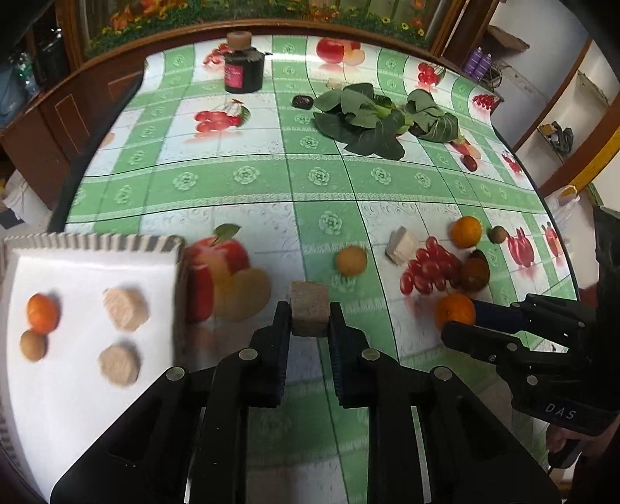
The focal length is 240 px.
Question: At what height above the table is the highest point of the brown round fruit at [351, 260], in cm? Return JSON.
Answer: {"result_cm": 2.0}

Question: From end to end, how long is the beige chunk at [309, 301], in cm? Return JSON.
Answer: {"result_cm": 2.7}

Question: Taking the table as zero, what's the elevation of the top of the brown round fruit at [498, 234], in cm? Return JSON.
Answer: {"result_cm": 1.9}

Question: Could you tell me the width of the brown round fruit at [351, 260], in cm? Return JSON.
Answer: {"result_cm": 2.3}

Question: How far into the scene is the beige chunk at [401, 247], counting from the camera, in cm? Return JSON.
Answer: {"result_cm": 17.4}

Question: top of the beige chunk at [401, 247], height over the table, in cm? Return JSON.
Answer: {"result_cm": 2.6}

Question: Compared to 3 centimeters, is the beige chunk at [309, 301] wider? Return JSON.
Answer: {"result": false}

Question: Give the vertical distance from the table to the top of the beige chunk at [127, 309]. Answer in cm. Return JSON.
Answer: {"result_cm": 2.6}

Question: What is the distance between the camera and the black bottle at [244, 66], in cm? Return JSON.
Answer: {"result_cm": 23.3}

